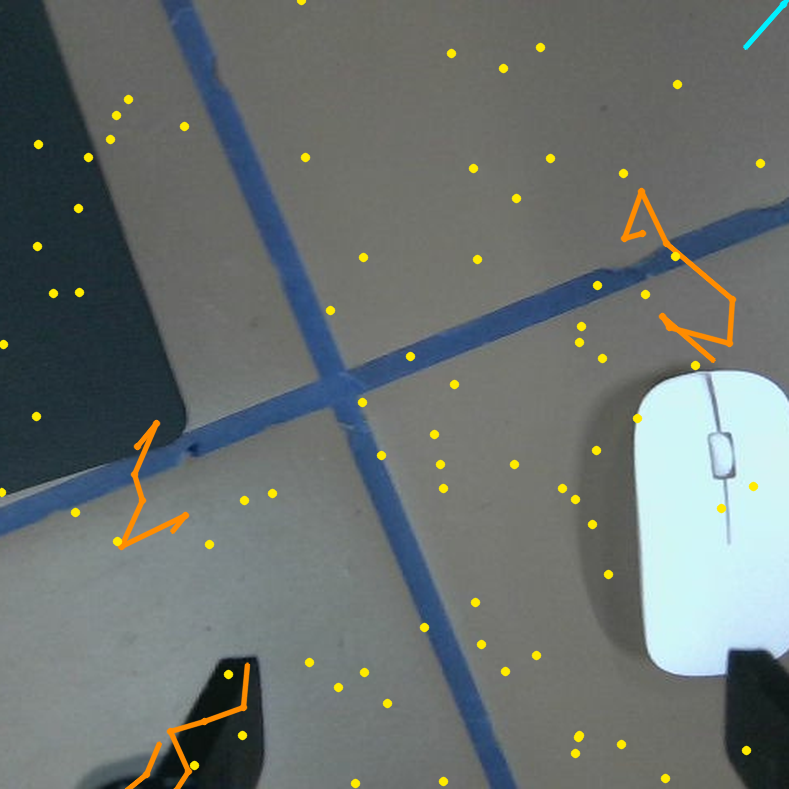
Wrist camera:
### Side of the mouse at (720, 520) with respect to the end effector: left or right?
right

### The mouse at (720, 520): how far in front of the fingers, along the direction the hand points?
9.8 centimeters

